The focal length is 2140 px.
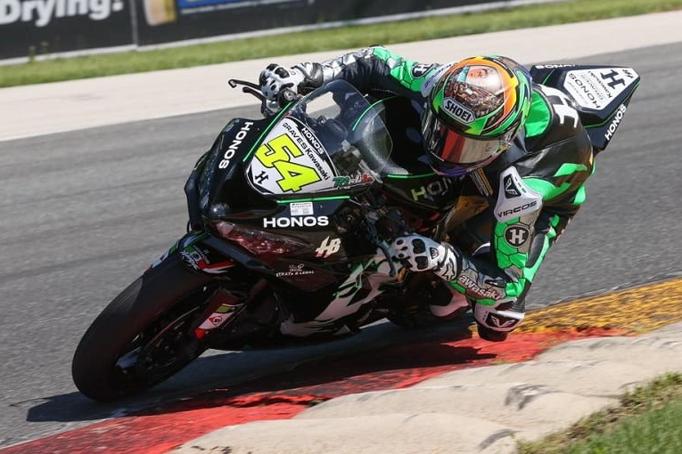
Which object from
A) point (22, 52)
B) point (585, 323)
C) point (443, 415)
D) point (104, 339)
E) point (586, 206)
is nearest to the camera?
point (443, 415)

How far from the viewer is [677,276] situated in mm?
13135

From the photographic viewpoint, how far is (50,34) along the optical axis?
91.6 ft

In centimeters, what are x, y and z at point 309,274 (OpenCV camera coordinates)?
(-14, 21, 937)

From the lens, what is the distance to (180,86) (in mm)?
25099

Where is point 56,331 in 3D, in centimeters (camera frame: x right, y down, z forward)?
(-156, 57, 1172)

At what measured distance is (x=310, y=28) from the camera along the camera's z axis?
1276 inches

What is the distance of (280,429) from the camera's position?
312 inches

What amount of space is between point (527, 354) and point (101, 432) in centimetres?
244

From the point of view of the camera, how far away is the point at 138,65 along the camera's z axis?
90.4 feet

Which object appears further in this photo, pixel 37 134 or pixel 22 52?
pixel 22 52

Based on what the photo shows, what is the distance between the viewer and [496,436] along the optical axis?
7377mm

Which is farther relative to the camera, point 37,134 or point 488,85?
point 37,134

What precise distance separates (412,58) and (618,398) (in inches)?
789

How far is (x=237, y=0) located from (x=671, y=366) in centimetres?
2240

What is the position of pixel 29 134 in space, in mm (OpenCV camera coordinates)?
(-3056, -906, 20993)

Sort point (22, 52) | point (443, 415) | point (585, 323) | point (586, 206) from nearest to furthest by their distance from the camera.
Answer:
point (443, 415) < point (585, 323) < point (586, 206) < point (22, 52)

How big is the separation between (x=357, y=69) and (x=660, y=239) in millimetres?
4006

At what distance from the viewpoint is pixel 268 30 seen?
1241 inches

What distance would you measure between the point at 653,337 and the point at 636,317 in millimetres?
1553

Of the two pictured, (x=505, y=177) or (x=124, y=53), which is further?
(x=124, y=53)

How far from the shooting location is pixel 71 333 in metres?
11.6

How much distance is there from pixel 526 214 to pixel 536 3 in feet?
87.8
